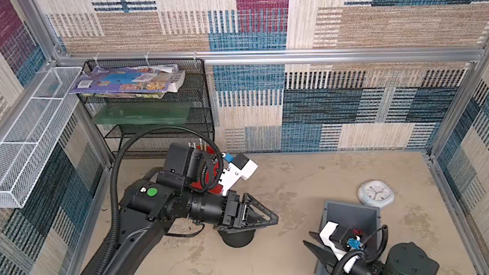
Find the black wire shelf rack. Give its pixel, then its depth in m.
(127, 106), 1.050 m
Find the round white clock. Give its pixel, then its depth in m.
(380, 193), 1.086 m
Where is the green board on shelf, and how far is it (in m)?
(121, 113), 1.000 m
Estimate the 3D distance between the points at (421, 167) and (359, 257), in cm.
75.9
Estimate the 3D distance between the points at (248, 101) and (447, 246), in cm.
74.9
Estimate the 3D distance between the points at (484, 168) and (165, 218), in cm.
94.8
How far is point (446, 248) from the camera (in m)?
0.991
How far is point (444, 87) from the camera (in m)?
1.075
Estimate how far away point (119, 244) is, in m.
0.468
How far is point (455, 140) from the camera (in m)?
1.149
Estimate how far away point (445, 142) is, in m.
1.207
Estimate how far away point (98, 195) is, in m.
1.194
